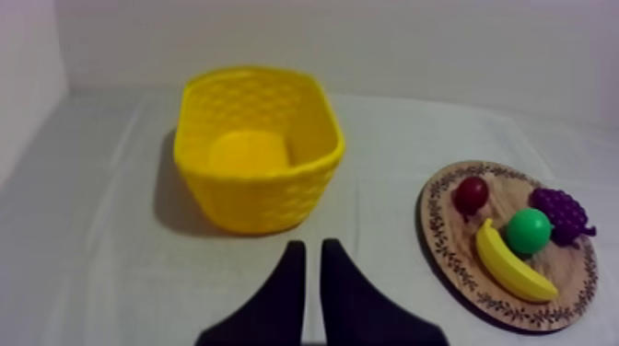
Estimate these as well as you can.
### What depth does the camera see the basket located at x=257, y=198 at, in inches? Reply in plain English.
The camera's distance to the basket located at x=257, y=198 comes out to 14.5 in.

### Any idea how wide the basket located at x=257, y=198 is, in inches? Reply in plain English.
The estimated width of the basket located at x=257, y=198 is 7.2 in.

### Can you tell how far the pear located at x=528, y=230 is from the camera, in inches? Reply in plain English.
The pear located at x=528, y=230 has a depth from the camera of 16.4 in.

